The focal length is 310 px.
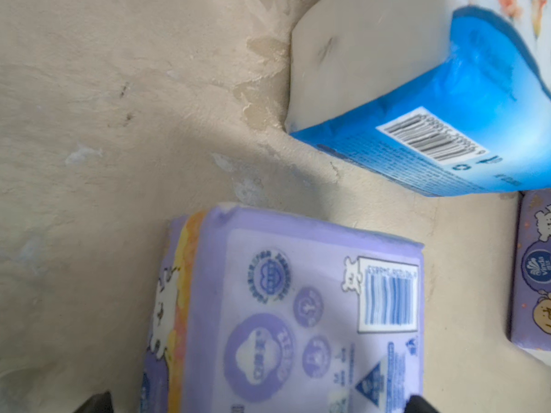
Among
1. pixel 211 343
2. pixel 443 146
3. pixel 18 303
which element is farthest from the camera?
pixel 443 146

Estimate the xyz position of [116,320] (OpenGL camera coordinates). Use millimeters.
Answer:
(-60, -40, -112)

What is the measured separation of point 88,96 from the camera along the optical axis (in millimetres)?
112

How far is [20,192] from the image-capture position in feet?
0.326

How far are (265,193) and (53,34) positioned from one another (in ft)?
0.327

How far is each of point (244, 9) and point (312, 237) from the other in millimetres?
118

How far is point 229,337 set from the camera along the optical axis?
7.8 cm

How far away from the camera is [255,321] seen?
0.267 ft

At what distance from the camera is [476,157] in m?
0.133

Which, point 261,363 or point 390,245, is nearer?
point 261,363

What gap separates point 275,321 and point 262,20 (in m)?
0.138

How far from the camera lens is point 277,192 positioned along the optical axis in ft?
0.504

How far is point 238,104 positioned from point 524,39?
0.110 m

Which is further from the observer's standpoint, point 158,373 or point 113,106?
point 113,106

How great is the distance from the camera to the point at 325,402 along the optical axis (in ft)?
0.289

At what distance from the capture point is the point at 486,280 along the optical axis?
0.256 meters

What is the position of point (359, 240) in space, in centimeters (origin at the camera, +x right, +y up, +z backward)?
(2.7, -1.1, -10.3)

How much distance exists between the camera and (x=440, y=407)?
21.4cm

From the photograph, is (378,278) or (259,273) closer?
(259,273)

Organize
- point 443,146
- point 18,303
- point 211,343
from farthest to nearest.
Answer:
1. point 443,146
2. point 18,303
3. point 211,343

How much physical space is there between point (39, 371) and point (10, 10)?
0.377 feet

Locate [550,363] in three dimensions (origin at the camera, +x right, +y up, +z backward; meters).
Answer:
(0.248, -0.134, -0.288)

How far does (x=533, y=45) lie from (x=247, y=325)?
5.38 inches
